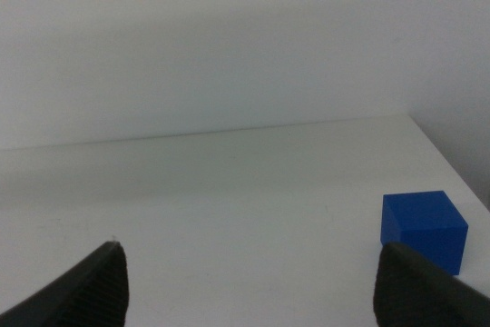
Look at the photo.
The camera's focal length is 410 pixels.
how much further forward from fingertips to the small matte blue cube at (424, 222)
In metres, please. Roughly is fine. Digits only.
0.18
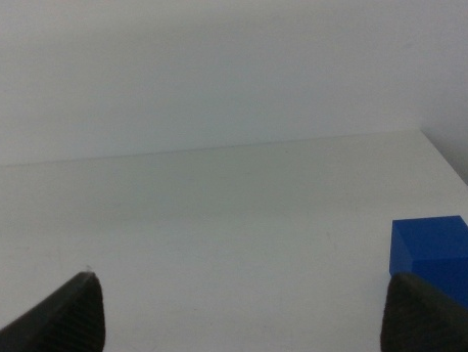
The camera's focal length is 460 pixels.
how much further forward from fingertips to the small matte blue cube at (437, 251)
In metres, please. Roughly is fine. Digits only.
0.18
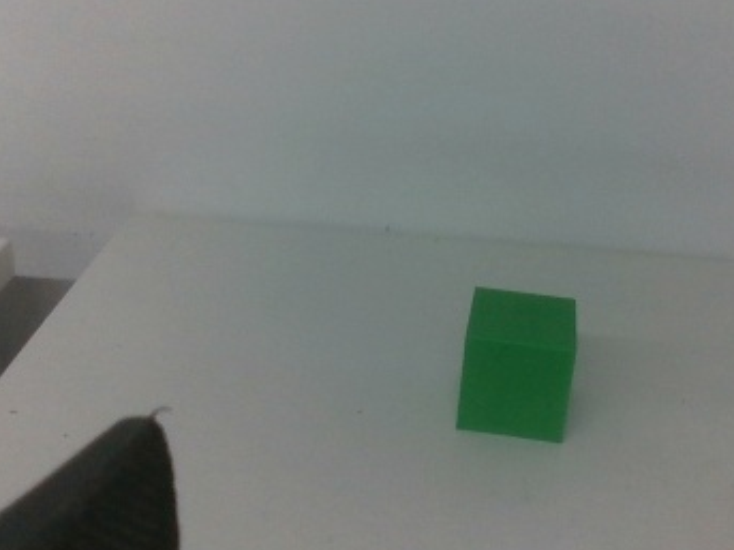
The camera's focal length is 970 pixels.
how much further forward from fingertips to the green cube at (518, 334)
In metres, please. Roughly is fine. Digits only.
0.29
